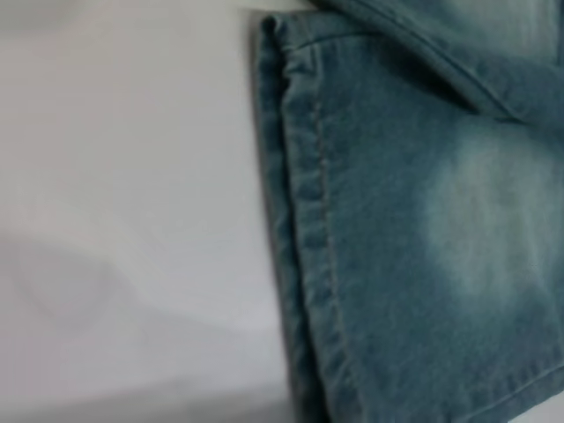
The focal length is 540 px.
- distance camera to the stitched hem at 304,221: 18.6 cm
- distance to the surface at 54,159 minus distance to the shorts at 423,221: -9.9 cm
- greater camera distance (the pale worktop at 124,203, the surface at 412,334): the surface at 412,334
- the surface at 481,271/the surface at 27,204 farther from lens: the surface at 481,271
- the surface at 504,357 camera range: 27.5 cm
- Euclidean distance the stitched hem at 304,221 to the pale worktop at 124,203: 6.4 cm
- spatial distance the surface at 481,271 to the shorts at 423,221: 5.5 cm
